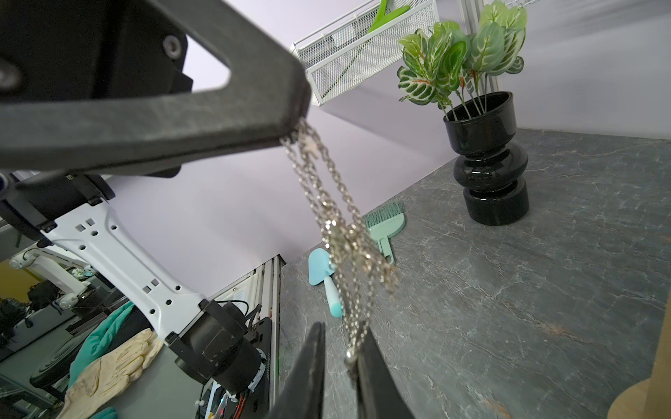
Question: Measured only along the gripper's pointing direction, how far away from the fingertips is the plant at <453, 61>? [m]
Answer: About 0.285 metres.

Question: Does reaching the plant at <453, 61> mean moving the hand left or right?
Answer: Right!

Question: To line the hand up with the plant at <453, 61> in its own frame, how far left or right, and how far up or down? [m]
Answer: Right: 0.146 metres / up: 0.105 metres.

